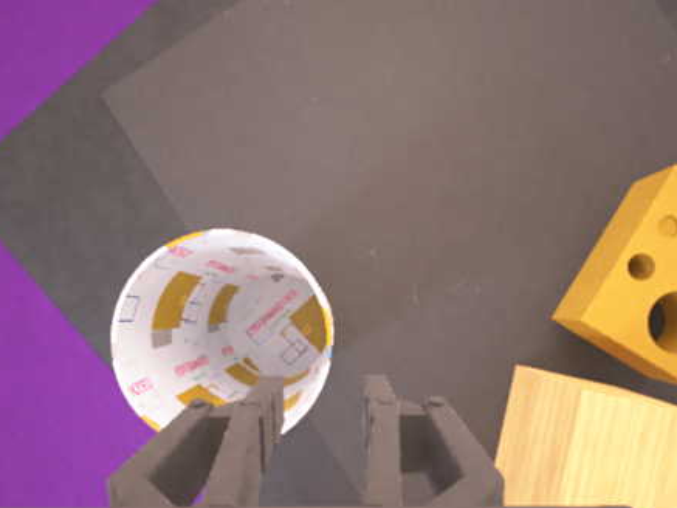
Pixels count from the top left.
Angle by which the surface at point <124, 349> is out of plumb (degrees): 3°
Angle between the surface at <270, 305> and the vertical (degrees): 90°
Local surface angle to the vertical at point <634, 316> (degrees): 90°
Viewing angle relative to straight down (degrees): 7°
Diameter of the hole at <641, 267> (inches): 0.7 inches
